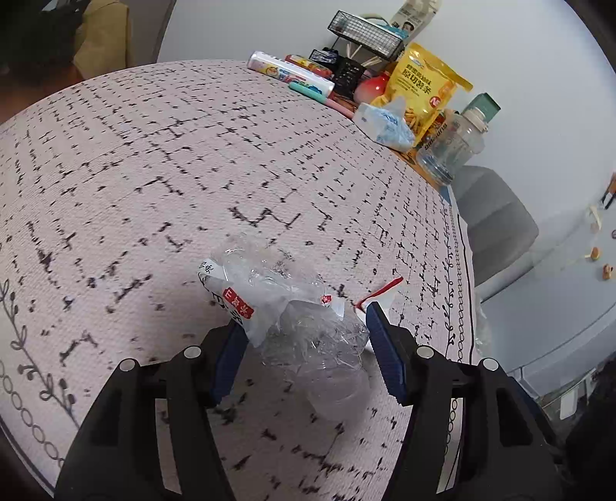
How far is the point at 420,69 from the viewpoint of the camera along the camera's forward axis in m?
0.46

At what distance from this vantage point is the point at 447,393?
0.168 ft

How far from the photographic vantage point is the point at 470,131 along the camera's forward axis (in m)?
0.42

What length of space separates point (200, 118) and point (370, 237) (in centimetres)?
22.8

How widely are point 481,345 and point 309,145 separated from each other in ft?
3.44

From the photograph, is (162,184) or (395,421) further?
(162,184)

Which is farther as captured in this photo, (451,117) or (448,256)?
(451,117)

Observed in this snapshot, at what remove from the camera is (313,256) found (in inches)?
7.07

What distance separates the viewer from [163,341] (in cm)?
9.7

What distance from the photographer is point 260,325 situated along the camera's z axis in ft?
0.29

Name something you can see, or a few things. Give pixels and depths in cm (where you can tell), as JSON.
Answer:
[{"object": "crumpled clear plastic bottle", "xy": [303, 328]}, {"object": "patterned tablecloth", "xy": [153, 173], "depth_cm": 15.0}, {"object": "yellow snack bag", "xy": [423, 84], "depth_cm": 48.2}, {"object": "tissue pack", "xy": [385, 123], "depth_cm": 40.2}, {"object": "wire basket", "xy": [366, 34]}, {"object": "clear jar", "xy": [450, 150]}]

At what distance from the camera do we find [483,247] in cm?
63.0

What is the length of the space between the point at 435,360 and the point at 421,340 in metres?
0.14

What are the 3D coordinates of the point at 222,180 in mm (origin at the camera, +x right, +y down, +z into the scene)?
(-70, -55, 181)

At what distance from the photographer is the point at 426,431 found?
0.04m

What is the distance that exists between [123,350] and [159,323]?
0.087 ft

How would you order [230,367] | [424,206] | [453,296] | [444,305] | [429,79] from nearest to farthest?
[230,367], [444,305], [453,296], [424,206], [429,79]

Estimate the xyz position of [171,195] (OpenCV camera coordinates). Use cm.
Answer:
(-9.8, -3.7, 14.8)
